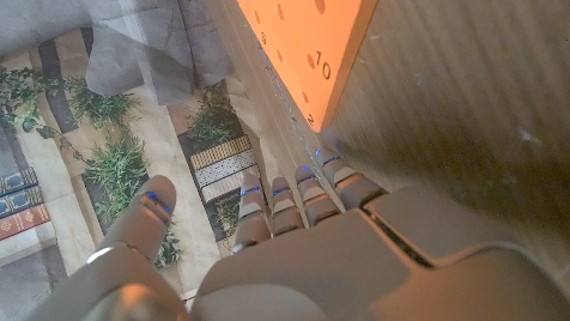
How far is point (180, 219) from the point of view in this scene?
51.1 centimetres

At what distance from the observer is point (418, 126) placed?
0.381 feet

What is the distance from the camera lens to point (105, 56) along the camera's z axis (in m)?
0.52

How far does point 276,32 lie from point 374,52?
0.337ft

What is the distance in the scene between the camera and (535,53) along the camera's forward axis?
66 mm

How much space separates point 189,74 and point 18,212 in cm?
38.0

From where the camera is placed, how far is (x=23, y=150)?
18.48 inches

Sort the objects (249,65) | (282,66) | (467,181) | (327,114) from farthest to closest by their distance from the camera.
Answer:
1. (249,65)
2. (282,66)
3. (327,114)
4. (467,181)

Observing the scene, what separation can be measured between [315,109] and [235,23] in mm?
237

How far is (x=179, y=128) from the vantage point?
51.2cm

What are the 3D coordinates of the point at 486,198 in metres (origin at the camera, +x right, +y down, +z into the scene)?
(0.073, 0.013, 0.099)

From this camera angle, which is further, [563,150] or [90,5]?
[90,5]

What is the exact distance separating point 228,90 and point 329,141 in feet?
1.25

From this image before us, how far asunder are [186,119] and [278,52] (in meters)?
0.35

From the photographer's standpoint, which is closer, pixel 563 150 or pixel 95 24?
pixel 563 150

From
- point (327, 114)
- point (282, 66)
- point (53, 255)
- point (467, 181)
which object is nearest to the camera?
point (467, 181)

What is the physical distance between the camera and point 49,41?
519 mm

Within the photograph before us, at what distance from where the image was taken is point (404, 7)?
0.317 feet

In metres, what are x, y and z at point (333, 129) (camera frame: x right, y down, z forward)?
(0.037, -0.021, 0.206)

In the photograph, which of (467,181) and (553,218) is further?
(467,181)

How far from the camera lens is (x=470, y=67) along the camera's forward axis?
8.3cm

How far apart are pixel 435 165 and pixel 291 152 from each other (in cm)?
27.3

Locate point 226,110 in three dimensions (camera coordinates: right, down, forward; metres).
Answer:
(-0.118, -0.092, 0.542)
